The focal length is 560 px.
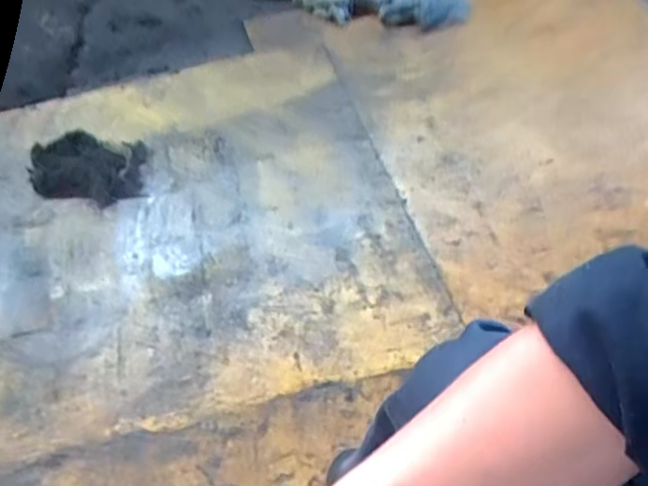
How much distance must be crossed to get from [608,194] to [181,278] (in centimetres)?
80.5

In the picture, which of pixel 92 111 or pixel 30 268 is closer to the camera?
pixel 30 268

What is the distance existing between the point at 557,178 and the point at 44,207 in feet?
3.509

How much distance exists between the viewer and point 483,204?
108.4cm

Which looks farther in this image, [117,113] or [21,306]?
[117,113]

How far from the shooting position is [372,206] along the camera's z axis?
1.114m

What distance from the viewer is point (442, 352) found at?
1.321ft

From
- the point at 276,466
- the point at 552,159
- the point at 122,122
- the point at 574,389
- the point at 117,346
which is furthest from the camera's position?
the point at 122,122

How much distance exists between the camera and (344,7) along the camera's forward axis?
189.0cm

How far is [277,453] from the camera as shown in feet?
2.677

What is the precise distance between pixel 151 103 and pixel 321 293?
82.8cm

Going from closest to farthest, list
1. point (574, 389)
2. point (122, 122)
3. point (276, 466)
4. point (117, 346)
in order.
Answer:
point (574, 389) < point (276, 466) < point (117, 346) < point (122, 122)

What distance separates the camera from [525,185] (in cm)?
107.9

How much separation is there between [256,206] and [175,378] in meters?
0.404

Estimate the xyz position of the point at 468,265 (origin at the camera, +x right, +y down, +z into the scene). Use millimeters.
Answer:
(254, 40, 990)

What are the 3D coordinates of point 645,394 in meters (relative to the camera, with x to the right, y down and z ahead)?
(0.145, 0.069, 0.253)

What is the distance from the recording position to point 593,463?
275mm

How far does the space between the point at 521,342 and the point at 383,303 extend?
66.5cm

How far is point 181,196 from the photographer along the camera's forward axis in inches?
47.73

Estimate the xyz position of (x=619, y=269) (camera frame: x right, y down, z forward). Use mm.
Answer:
(150, 14, 285)

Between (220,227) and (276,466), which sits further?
(220,227)

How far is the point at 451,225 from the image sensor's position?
1.067 metres

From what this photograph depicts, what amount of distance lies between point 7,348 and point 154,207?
0.387 meters
